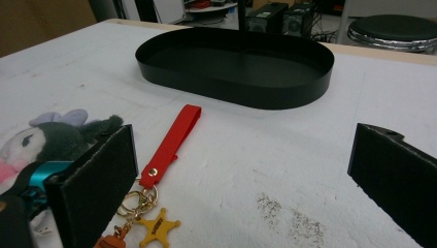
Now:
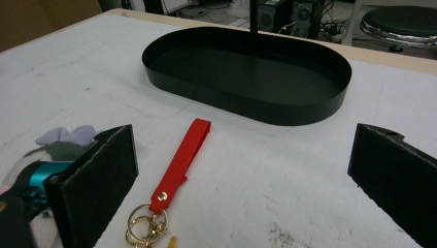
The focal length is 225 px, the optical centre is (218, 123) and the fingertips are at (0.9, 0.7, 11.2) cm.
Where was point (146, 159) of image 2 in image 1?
[138, 143]
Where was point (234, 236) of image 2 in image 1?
[223, 205]
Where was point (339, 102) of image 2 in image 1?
[324, 88]
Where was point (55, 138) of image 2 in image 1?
[48, 120]
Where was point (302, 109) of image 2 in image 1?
[289, 93]
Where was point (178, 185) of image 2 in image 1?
[169, 163]
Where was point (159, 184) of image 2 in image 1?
[149, 161]
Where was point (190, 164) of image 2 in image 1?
[181, 144]
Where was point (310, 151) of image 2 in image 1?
[297, 130]
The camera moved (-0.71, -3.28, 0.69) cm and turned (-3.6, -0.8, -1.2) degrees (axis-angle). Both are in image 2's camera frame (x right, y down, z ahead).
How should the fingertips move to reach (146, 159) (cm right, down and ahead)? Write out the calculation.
In image 1: (138, 143)
Lens distortion: small
With the camera's turn undone = (138, 143) rotated by (3.6, 0.8, 1.2) degrees = (142, 127)
Disparity in y = 127 − 159 = -32 px
Pixels from centre = 127 − 123 = 4 px
Depth = (focal length × move down − pixels from centre × move ahead) / disparity = (225 × (-3.28) − 4 × 0.69) / (-32) = (-738 − 2.76) / (-32) = -740.76 / (-32) = 23.1 cm
Right of the camera = (x − centre x) × depth / focal length = (146 − 218) × 23.1 / 225 = -7.4 cm
Down from the camera = (y − centre y) × depth / focal length = (159 − 123) × 23.1 / 225 = 3.7 cm
From the fingertips = (right, down, depth) − fingertips = (-7.4, 3.7, 23.1) − (0.9, 0.7, 11.2) = (-8.3, 3.0, 11.9) cm
Would closing now pinch that exact spot? no
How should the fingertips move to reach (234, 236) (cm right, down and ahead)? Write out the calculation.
In image 1: (223, 205)
Lens distortion: small
With the camera's turn undone = (223, 205) rotated by (3.6, 0.8, 1.2) degrees = (224, 189)
Disparity in y = 189 − 236 = -47 px
Pixels from centre = 189 − 123 = 66 px
Depth = (focal length × move down − pixels from centre × move ahead) / disparity = (225 × (-3.28) − 66 × 0.69) / (-47) = (-738 − 45.54) / (-47) = -783.54 / (-47) = 16.7 cm
Right of the camera = (x − centre x) × depth / focal length = (234 − 218) × 16.7 / 225 = 1.2 cm
Down from the camera = (y − centre y) × depth / focal length = (236 − 123) × 16.7 / 225 = 8.4 cm
From the fingertips = (right, down, depth) − fingertips = (1.2, 8.4, 16.7) − (0.9, 0.7, 11.2) = (0.3, 7.7, 5.5) cm
Would closing now pinch that exact spot? no
